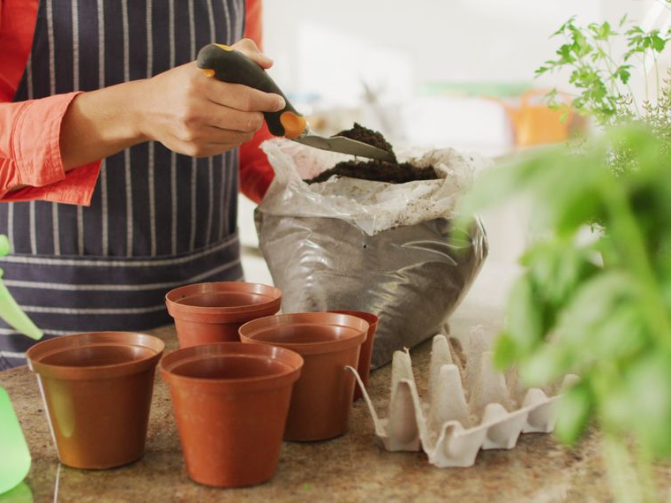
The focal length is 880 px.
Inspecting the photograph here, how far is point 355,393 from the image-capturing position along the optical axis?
0.88 meters

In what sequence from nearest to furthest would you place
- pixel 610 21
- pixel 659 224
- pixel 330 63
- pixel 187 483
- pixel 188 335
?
pixel 659 224
pixel 187 483
pixel 188 335
pixel 610 21
pixel 330 63

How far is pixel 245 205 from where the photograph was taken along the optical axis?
9.38 feet

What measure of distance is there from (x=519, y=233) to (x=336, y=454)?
236cm

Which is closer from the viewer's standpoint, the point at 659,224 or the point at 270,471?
the point at 659,224

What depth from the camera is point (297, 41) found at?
12.4ft

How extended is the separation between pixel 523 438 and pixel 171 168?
0.66 meters

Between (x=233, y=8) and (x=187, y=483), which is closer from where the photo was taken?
(x=187, y=483)

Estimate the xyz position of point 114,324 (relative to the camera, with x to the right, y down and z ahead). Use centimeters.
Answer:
(-30, 10, 120)

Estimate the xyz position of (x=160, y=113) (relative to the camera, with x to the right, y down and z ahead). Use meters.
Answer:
(-0.19, -0.15, 0.95)

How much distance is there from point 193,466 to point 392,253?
41 centimetres

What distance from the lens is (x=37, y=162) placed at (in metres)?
0.96

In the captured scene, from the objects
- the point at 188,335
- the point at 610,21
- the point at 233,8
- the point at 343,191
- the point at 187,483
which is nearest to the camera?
the point at 187,483

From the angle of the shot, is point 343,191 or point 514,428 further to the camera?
point 343,191

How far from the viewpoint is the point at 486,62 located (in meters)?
3.35

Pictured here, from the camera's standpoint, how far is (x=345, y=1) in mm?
3617

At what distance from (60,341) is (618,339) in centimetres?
50

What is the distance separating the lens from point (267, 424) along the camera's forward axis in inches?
25.9

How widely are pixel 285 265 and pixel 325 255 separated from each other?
0.24 ft

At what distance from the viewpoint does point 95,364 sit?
73 cm

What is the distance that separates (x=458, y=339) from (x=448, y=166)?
0.21m

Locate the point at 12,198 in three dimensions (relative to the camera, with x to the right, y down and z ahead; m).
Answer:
(-0.39, -0.06, 1.06)

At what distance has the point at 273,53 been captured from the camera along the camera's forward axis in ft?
12.4
